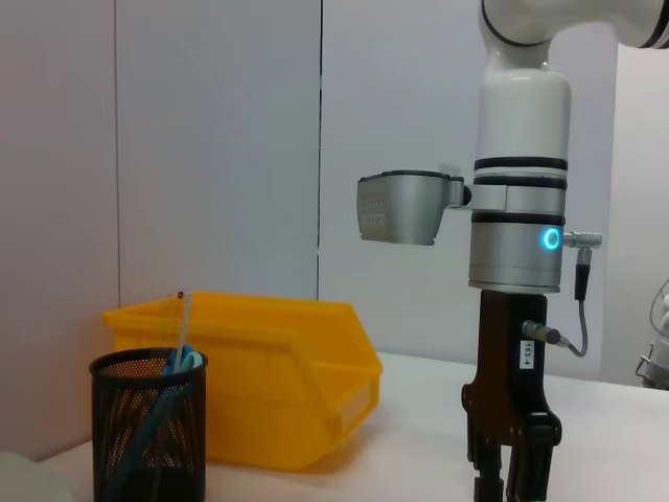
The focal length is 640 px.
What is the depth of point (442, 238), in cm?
89.8
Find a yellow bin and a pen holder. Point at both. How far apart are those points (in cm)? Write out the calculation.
Yellow bin: pixel (294, 370), depth ≈ 50.3 cm
Pen holder: pixel (147, 410), depth ≈ 43.4 cm
Difference in the image plane ≈ 9.6 cm
Depth difference = 50.3 - 43.4 = 6.9 cm
Straight-line distance = sqrt(difference in the image plane^2 + depth difference^2) = sqrt(9.6^2 + 6.9^2) = 11.8 cm
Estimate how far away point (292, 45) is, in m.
0.879
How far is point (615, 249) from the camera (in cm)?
224.8
